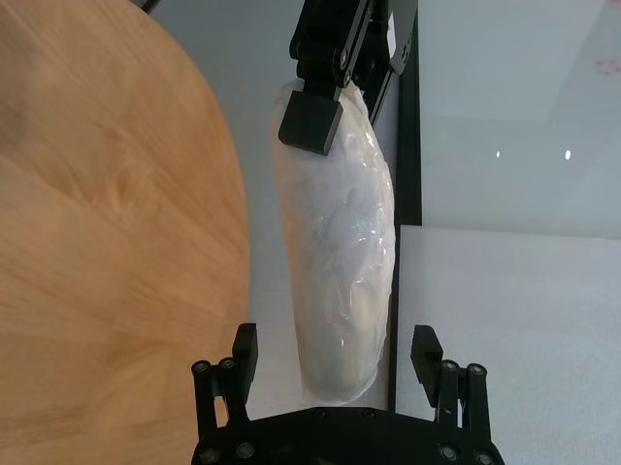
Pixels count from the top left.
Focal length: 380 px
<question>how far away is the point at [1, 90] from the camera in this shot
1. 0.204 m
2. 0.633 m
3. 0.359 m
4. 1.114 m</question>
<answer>1.</answer>
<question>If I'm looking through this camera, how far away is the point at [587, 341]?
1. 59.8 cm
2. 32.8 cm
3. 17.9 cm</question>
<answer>1.</answer>
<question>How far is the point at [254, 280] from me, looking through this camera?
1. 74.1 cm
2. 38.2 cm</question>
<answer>1.</answer>
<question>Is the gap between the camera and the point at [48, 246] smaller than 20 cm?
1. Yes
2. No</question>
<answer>2.</answer>
